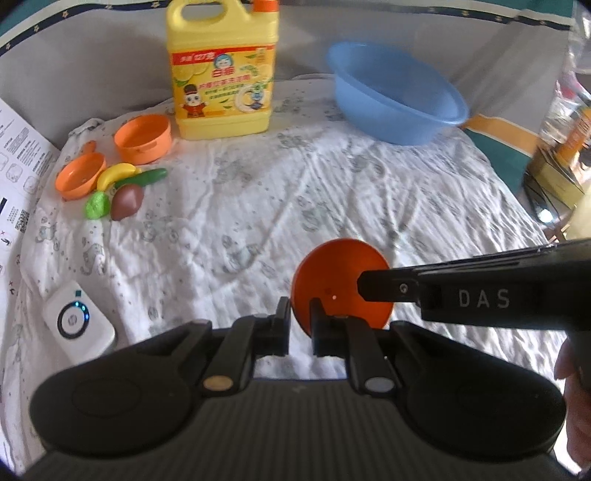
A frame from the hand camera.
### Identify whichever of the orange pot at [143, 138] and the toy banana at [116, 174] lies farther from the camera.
Looks like the orange pot.

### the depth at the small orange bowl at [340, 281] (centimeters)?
I'd say 15.4 cm.

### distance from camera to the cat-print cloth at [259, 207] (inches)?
Close to 12.5 in.

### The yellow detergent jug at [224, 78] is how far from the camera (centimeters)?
About 31.3 cm.

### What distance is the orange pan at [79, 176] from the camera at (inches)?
I'd say 12.3 in.

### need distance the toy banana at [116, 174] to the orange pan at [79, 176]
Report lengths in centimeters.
It's about 8.8 cm.

